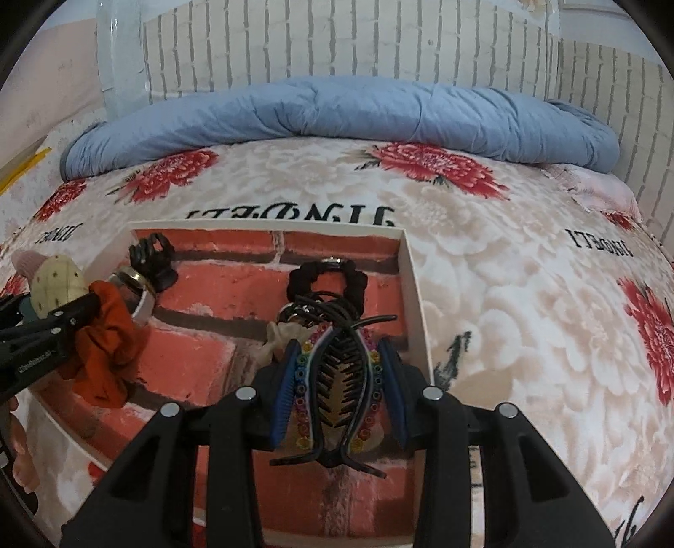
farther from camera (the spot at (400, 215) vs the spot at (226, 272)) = spot at (400, 215)
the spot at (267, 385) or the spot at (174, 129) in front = spot at (267, 385)
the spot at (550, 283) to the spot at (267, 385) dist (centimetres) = 29.7
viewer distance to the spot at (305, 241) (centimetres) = 24.8
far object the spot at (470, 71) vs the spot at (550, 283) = spot at (470, 71)
